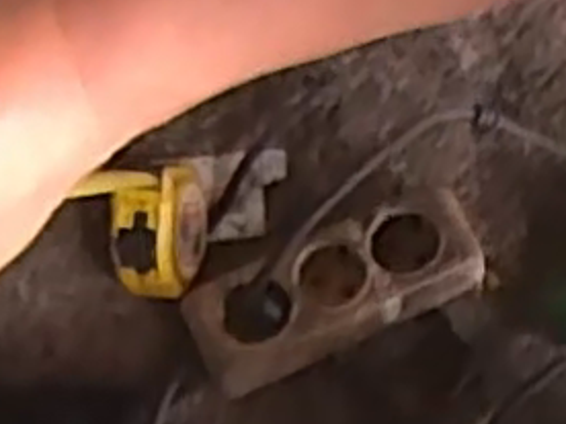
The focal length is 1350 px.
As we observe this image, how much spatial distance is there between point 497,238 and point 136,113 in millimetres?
456

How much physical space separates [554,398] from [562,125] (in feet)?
0.526

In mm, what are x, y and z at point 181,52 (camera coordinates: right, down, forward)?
(-26, -41, 352)

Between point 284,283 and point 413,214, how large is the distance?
83mm

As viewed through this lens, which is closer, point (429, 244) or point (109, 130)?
point (109, 130)

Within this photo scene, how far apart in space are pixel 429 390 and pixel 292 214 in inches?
4.98

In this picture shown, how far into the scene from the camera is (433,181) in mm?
776

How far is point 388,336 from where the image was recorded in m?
0.748

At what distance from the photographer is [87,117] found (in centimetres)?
35.3

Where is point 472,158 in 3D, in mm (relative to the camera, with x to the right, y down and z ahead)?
(109, -30, 774)

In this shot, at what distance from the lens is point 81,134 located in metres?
0.354

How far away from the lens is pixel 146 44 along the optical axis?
0.349 meters

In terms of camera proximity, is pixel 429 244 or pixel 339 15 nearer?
pixel 339 15

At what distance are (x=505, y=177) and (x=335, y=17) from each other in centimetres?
43.6

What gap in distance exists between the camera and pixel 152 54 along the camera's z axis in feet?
1.150

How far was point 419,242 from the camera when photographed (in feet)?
2.428

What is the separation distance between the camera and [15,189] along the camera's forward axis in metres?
0.353

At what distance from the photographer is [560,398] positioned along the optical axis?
73.3cm

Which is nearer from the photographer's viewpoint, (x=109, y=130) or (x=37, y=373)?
(x=109, y=130)

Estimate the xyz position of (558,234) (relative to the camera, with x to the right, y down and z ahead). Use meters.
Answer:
(0.159, 0.013, 0.776)

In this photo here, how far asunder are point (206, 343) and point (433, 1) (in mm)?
386
